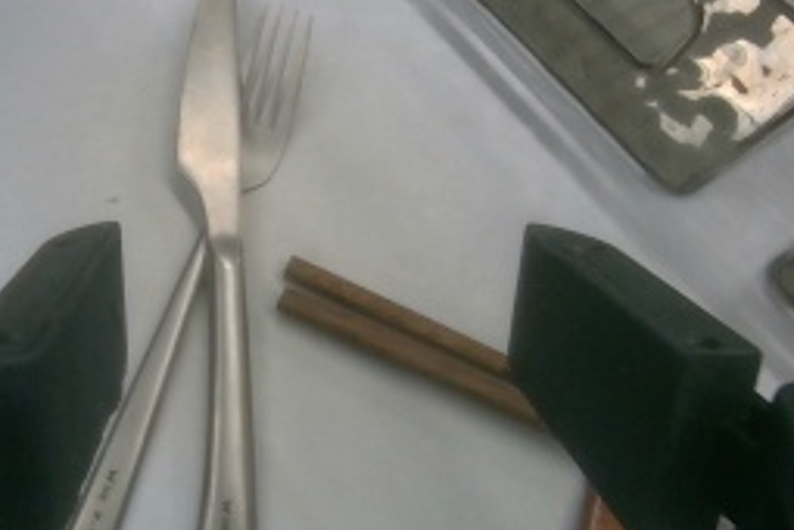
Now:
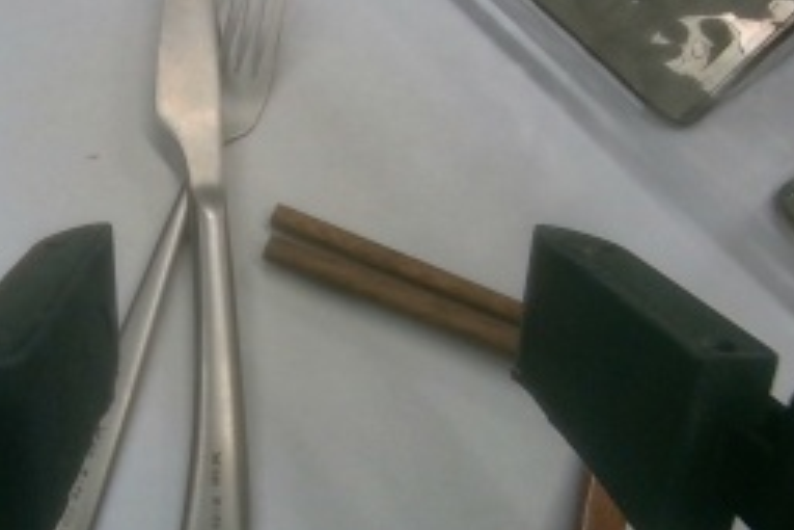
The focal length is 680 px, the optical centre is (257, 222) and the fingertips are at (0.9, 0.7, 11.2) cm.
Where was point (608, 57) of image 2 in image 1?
[613, 124]
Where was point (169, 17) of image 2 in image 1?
[193, 67]
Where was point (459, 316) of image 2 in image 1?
[465, 375]
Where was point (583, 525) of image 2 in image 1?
out of view
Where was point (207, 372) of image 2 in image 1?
[219, 421]
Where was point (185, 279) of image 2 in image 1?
[200, 326]
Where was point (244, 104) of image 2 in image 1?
[262, 155]
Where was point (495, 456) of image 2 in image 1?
[496, 511]
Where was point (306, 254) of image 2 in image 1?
[319, 306]
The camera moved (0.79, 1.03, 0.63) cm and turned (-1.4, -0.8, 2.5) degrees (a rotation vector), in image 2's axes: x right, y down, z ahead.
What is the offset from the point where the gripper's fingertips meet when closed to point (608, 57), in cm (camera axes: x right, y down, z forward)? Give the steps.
Same point in image 1: (613, 124)
Lens distortion: small
Without the rotation = (613, 124) rotated by (1.4, 0.8, -2.5) degrees = (622, 90)
Shift in y = 90 - 57 = 33 px
Pixels from centre = 90 - 222 = -132 px
Depth = (focal length × move down - pixels from centre × move ahead) / shift = (680 × 1.03 - (-132) × 0.63) / 33 = (700.4 - (-83.16)) / 33 = 783.56 / 33 = 23.7 cm
Right of the camera = (x - centre x) × depth / focal length = (608 - 257) × 23.7 / 680 = 12.2 cm
Down from the camera = (y - centre y) × depth / focal length = (57 - 222) × 23.7 / 680 = -5.8 cm
Offset = (right, down, depth) - fingertips = (12.2, -5.8, 23.7) - (0.9, 0.7, 11.2) = (11.3, -6.5, 12.5) cm
Between the fingers? no
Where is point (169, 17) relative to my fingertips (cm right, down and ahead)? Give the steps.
Same point in image 1: (193, 67)
Lens distortion: small
Without the rotation = (193, 67) rotated by (1.4, 0.8, -2.5) degrees = (195, 52)
Shift in y = 52 - 17 = 35 px
Pixels from centre = 52 - 222 = -170 px
Depth = (focal length × move down - pixels from centre × move ahead) / shift = (680 × 1.03 - (-170) × 0.63) / 35 = (700.4 - (-107.1)) / 35 = 807.5 / 35 = 23.1 cm
Right of the camera = (x - centre x) × depth / focal length = (169 - 257) × 23.1 / 680 = -3.0 cm
Down from the camera = (y - centre y) × depth / focal length = (17 - 222) × 23.1 / 680 = -7.0 cm
Offset = (right, down, depth) - fingertips = (-3.0, -7.0, 23.1) - (0.9, 0.7, 11.2) = (-3.9, -7.7, 11.9) cm
Between the fingers? no
